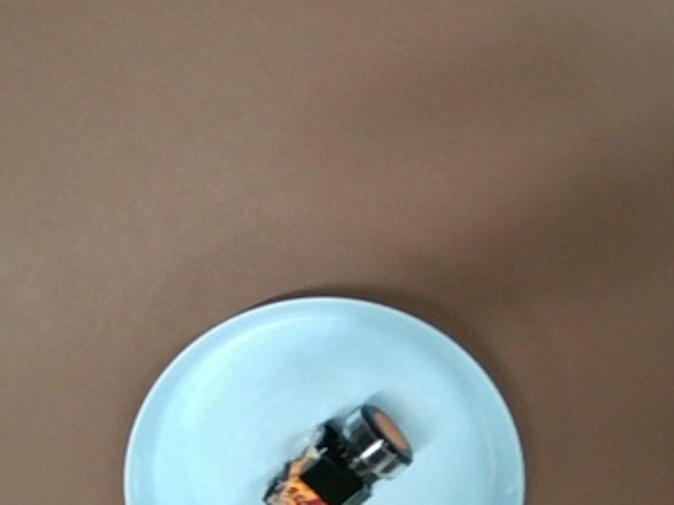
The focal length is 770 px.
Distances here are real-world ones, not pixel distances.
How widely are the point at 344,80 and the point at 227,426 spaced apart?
0.166 m

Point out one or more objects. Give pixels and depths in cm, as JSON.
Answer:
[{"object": "blue plate", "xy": [215, 462], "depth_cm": 36.3}, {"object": "orange switch", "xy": [340, 474], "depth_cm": 33.7}]

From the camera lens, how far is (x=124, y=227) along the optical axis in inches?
14.06

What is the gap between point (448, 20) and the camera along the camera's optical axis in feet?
1.127

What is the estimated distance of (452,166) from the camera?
1.151 ft

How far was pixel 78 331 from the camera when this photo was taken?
1.192 ft

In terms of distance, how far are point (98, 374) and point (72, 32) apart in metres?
0.151

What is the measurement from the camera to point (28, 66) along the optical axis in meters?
0.350

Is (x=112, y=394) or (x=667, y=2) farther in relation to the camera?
(x=112, y=394)

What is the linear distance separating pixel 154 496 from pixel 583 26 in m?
0.289

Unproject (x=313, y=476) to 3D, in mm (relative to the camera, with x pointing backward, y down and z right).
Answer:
(-336, 100, -11)

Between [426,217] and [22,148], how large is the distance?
0.591ft

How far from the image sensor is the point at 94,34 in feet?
1.140

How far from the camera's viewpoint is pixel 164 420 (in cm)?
35.7

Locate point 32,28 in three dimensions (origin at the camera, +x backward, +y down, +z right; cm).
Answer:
(-34.8, -9.3, -12.8)

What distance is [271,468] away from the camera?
36.4 cm
